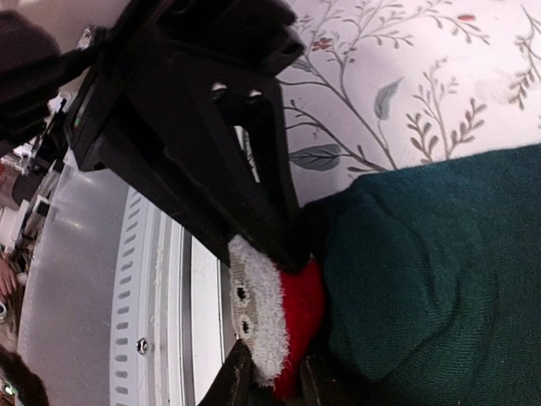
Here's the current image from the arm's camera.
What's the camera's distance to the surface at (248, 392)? It's about 0.068 meters away.
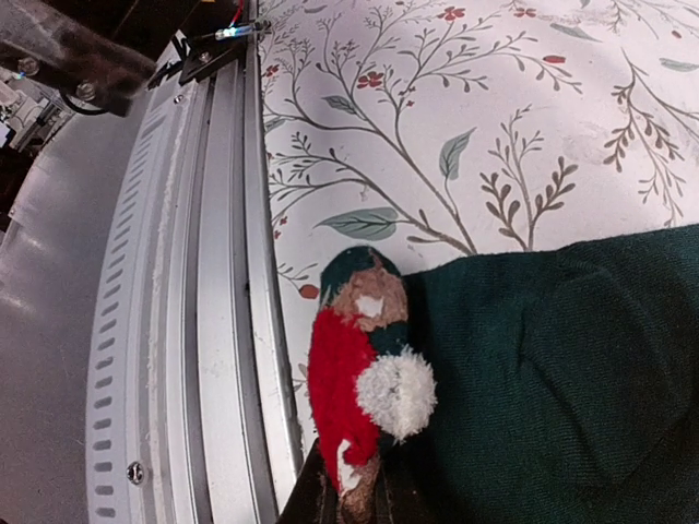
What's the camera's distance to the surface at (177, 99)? It's about 0.269 meters away.
